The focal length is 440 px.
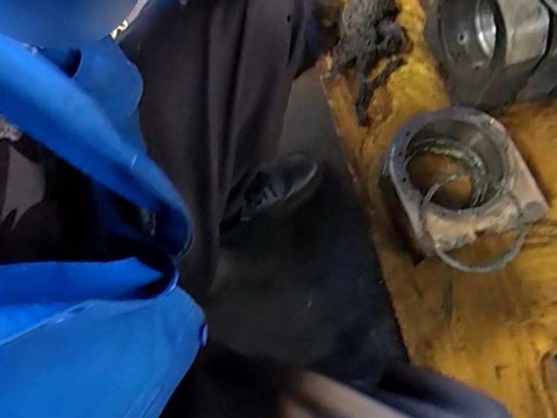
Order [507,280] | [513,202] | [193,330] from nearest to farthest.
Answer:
1. [193,330]
2. [513,202]
3. [507,280]

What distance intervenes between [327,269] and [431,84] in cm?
46.0

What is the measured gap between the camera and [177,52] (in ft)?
1.34

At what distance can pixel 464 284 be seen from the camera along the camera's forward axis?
2.547ft

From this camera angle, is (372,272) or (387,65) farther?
(387,65)

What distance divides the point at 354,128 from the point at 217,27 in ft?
1.75

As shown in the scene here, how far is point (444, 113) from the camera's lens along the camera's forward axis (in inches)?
30.02

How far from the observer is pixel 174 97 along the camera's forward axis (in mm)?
429

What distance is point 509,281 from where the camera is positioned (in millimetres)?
776

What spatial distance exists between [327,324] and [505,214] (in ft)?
1.18

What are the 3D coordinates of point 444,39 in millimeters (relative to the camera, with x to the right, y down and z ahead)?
(347, -354, 883)

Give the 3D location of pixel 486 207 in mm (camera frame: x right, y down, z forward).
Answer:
(347, -2, 701)

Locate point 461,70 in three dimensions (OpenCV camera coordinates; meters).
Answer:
(0.379, -0.288, 0.876)

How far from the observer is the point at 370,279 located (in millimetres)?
786

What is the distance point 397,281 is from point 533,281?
0.25 m

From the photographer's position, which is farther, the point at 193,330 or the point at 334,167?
the point at 334,167

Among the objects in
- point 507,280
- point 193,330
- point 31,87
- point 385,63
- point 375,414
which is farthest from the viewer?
point 385,63

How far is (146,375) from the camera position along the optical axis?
334mm

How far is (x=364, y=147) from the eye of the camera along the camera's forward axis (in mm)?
874

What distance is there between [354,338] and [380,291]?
0.10m

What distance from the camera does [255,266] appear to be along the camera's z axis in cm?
80.8

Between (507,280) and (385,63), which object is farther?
(385,63)

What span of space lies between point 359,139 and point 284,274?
0.32 m
